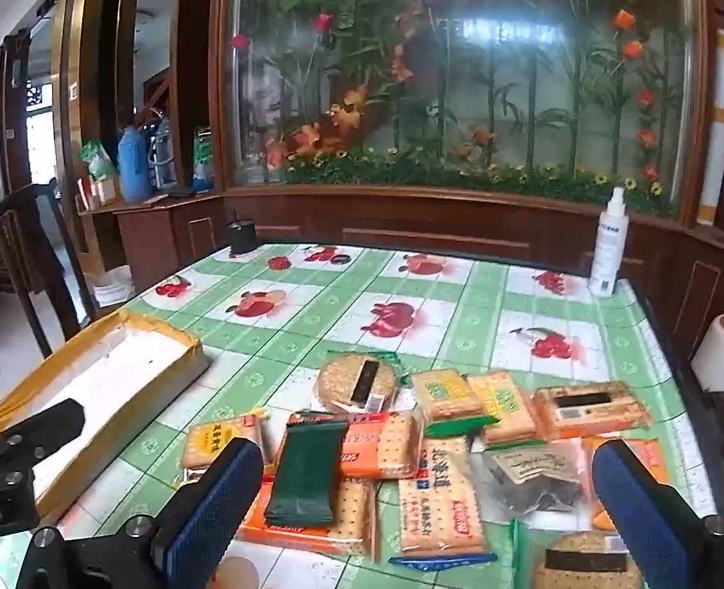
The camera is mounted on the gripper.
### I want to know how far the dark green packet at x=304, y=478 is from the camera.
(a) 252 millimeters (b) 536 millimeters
a

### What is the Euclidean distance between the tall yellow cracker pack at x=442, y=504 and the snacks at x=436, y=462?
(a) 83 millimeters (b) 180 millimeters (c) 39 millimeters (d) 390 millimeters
c

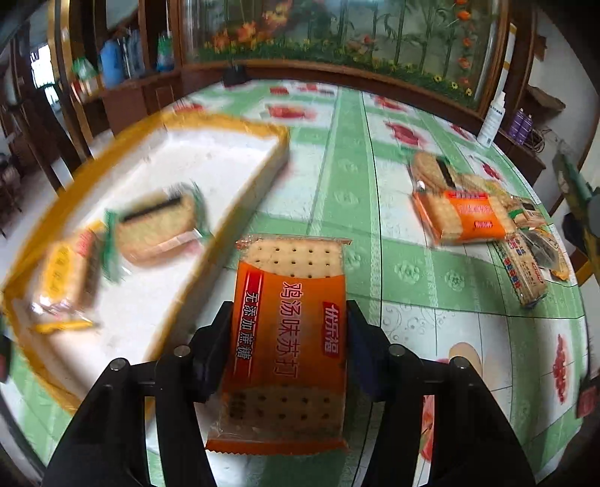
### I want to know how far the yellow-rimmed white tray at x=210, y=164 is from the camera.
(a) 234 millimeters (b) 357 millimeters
a

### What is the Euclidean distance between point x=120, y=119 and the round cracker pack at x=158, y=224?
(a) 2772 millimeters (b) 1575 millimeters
b

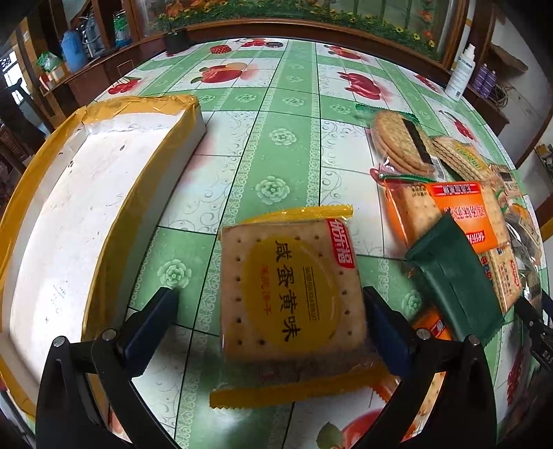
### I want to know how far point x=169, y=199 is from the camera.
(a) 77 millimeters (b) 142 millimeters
b

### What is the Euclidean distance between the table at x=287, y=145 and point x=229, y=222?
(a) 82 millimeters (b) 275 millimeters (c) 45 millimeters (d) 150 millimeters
a

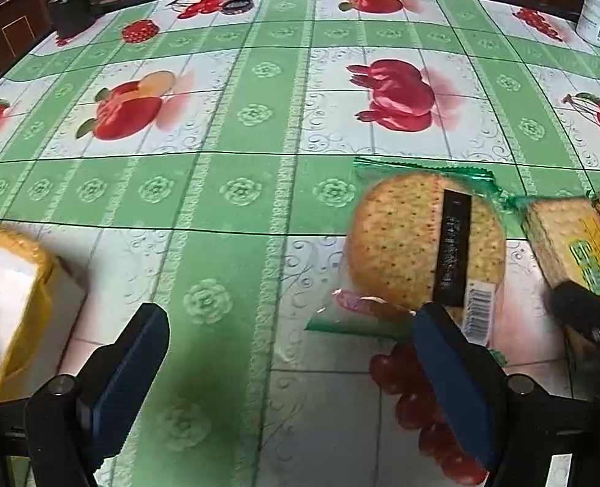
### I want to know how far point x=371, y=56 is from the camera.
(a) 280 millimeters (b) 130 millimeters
a

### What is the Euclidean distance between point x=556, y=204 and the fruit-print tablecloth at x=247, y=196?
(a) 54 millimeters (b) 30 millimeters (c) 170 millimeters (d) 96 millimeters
c

